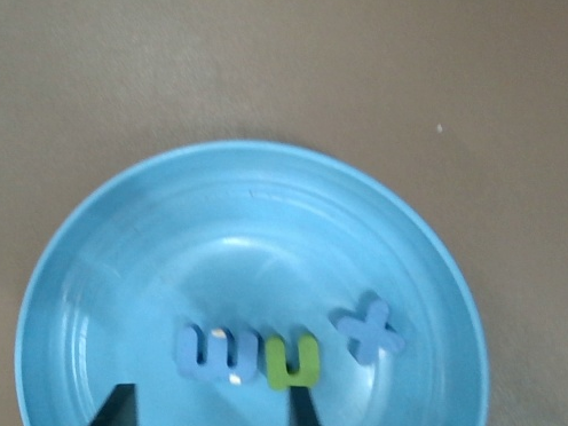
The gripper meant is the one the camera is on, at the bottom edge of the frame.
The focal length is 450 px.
Operator: Gripper needs to face the blue plate at pixel x=269, y=238. What's the shift across and up/down (cm)? Format: JSON Use signs: + is right and up.
Robot: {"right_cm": 2.4, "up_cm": 6.6}
Operator: Teleop check — nudging the hand 2.7 centimeters forward, would it still be short of the blue plate at pixel x=269, y=238? Format: JSON
Robot: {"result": true}
